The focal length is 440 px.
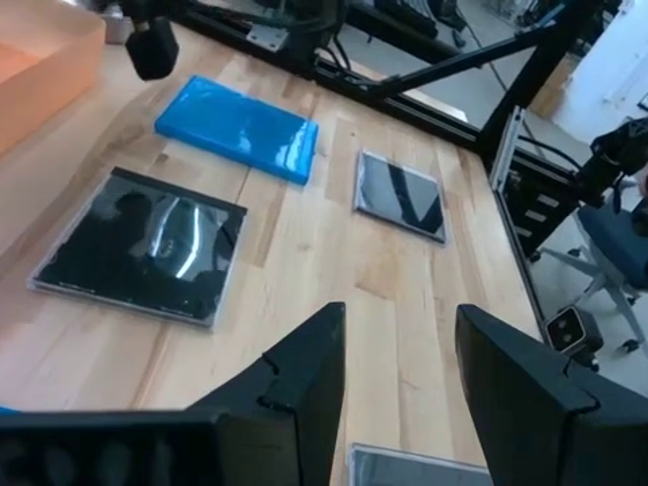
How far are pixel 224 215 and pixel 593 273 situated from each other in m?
1.583

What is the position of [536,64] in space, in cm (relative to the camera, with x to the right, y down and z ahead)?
(32.8, -27.6, 64.5)

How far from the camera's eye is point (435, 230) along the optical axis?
1.483 ft

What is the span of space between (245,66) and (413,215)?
287 millimetres

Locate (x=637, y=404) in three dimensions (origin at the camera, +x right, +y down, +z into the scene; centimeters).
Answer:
(4.4, 2.3, 5.7)

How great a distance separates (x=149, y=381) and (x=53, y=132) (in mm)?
236

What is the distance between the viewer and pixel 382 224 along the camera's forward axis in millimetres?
432

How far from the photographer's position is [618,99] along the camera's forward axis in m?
2.927

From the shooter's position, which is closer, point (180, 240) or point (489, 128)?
point (180, 240)

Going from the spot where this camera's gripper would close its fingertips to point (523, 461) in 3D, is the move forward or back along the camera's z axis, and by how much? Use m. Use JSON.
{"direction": "back", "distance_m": 0.039}

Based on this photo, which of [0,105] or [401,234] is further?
[401,234]

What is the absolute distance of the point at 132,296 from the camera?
30.2 centimetres

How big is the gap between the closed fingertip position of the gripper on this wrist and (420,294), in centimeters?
28.5

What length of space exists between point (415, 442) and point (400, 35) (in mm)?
723

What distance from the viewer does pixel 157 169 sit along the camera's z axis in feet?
1.281

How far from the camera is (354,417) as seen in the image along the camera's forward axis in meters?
0.293

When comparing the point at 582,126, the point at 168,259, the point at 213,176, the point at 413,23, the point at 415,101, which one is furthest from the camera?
the point at 582,126

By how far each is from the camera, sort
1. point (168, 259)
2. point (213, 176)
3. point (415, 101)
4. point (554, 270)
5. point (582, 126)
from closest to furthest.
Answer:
point (168, 259)
point (213, 176)
point (415, 101)
point (554, 270)
point (582, 126)

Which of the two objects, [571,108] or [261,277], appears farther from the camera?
[571,108]

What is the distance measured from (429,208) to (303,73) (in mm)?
256

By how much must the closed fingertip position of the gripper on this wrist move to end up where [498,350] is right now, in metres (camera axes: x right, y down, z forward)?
(0.012, 0.000, -0.031)

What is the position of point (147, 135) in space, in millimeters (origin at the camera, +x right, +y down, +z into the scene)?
(-159, -98, 414)

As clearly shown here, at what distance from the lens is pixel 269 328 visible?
12.58 inches

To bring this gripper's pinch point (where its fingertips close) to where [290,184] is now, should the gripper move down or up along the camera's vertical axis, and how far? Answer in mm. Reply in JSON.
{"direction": "up", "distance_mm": 77}

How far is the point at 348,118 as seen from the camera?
0.556 metres

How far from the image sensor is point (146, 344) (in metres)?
0.286

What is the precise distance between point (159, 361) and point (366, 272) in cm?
18.0
